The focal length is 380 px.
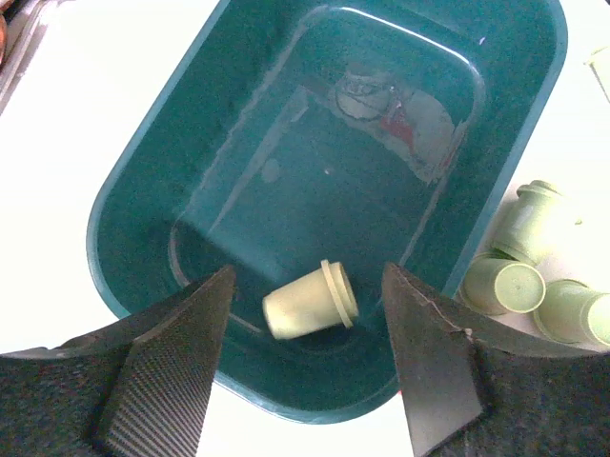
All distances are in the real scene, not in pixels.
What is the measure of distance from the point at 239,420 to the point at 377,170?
170mm

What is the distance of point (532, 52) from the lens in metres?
0.19

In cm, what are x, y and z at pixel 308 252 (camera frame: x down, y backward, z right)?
(1.3, -22.7, 0.0)

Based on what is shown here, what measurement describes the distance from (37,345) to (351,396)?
20.1 centimetres

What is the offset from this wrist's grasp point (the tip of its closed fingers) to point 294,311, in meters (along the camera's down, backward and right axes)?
(0.023, -0.041, -0.001)

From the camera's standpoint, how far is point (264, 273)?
22.7 cm

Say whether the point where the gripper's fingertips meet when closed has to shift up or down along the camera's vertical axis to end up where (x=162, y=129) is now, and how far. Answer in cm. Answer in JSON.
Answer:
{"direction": "up", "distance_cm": 6.8}

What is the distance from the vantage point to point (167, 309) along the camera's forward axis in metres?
0.10

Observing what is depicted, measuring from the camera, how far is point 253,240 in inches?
9.07

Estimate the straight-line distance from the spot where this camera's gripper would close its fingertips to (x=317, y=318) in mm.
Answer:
49

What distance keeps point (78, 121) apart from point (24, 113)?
4.2cm

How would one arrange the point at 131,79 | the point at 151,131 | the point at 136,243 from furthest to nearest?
1. the point at 131,79
2. the point at 136,243
3. the point at 151,131

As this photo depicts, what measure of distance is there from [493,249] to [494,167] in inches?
2.37

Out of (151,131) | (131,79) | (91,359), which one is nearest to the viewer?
(91,359)

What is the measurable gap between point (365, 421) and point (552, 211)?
15.2 cm

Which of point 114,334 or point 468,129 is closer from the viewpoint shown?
point 114,334

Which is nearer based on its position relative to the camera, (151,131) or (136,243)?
(151,131)

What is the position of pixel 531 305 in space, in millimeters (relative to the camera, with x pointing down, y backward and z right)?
(36, -178, 107)

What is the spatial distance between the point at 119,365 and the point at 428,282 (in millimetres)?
147

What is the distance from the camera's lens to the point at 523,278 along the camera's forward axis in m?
0.18

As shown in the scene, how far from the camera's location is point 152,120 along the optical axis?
17.8cm

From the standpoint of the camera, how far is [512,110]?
0.19 metres

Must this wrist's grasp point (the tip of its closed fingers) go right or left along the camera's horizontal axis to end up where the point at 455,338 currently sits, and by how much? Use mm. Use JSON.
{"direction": "right", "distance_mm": 36}

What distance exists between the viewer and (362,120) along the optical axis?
23.8 cm

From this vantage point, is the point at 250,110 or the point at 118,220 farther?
the point at 250,110

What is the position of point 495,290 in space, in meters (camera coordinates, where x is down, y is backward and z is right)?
(0.029, -0.180, 0.091)

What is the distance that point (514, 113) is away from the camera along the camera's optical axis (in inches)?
7.30
